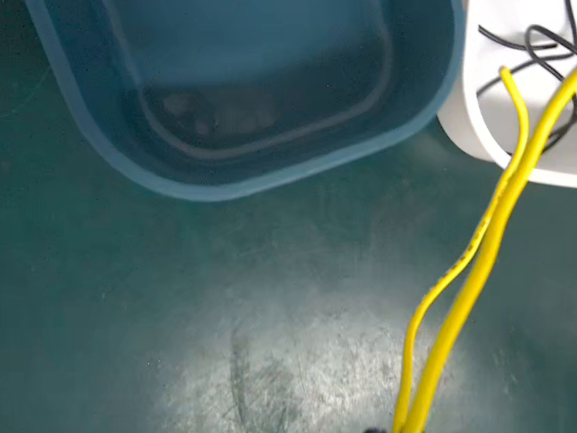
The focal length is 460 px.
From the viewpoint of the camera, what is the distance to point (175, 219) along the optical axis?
0.257 meters

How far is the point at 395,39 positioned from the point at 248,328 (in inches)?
6.78

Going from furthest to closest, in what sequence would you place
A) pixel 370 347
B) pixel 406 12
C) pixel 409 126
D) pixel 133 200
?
pixel 370 347 > pixel 133 200 > pixel 406 12 > pixel 409 126

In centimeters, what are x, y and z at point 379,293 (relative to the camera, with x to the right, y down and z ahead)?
(5.6, 4.4, 27.4)

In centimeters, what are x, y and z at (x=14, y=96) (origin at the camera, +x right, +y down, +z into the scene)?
(-12.4, -5.3, 24.3)

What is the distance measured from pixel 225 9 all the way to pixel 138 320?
157 mm

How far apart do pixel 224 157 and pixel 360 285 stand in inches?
4.07

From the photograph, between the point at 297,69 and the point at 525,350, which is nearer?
the point at 297,69

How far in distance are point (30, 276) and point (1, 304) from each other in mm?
17

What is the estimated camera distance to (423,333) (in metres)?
0.280

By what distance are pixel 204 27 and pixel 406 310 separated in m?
0.188

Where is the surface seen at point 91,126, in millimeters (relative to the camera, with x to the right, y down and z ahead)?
(-69, -31, 184)

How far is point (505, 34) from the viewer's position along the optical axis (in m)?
0.260

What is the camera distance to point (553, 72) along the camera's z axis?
0.264 metres

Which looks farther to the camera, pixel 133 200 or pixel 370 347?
pixel 370 347

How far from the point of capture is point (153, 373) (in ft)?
0.869

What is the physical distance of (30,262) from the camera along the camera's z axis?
0.829 feet

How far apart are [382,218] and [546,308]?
0.136 m

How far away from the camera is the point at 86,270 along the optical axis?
0.839 feet

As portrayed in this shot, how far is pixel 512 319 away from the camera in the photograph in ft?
0.941

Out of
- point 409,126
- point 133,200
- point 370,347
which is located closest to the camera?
point 409,126

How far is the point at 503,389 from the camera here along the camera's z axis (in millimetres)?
291

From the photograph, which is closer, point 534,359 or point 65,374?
point 65,374
